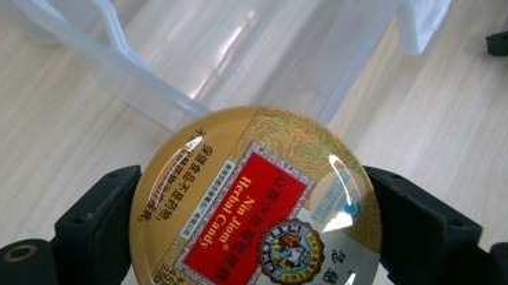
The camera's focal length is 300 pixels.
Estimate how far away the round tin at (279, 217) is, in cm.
8.1
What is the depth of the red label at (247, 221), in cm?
7.8
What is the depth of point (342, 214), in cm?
8.0
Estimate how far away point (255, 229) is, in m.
0.08
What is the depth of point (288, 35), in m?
0.26
